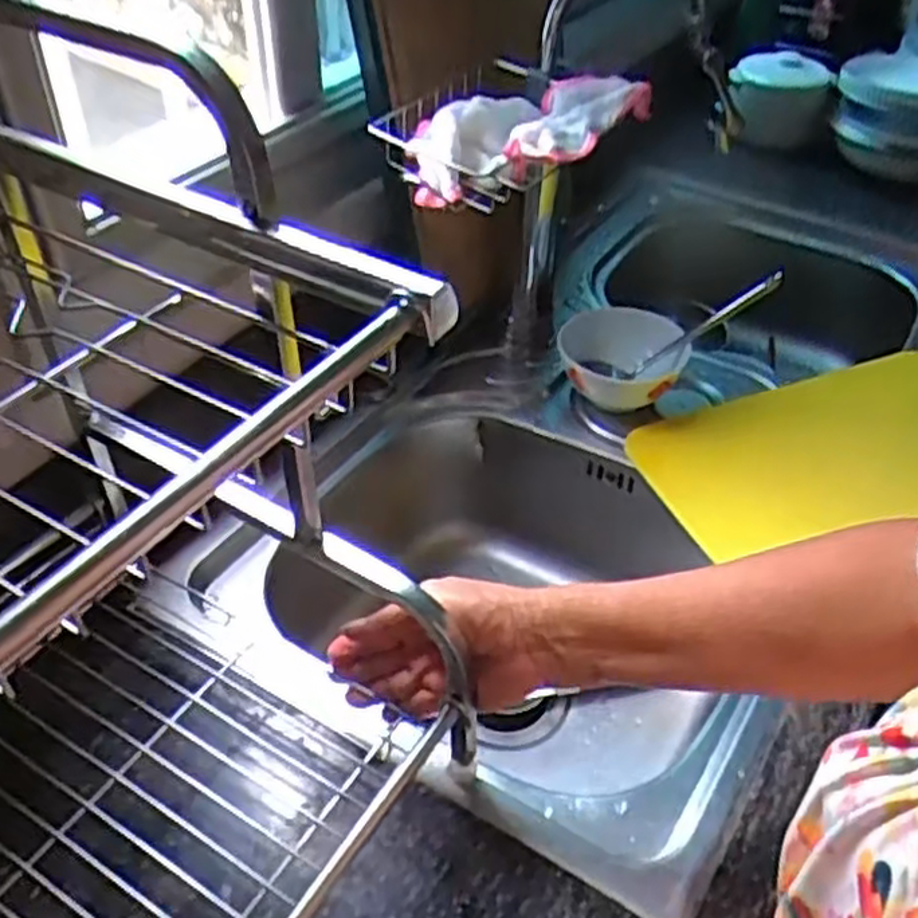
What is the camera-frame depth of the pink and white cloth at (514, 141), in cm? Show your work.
Opposite edges: (417, 164), (652, 89)
Actual span across the view: about 18.7 cm
Span in pixels = sqrt((652 - 417)^2 + (164 - 89)^2) = 247 px
Focal length: about 930 px
Distance = focal length * actual span / span in pixels = 930 * 18.7 / 247 = 70.4 cm
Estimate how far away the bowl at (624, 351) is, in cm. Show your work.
Opposite edges: (557, 349), (691, 349)
Actual span across the view: about 12.3 cm
Span in pixels = 691 - 557 = 134 px
Distance = focal length * actual span / span in pixels = 930 * 12.3 / 134 = 85.4 cm
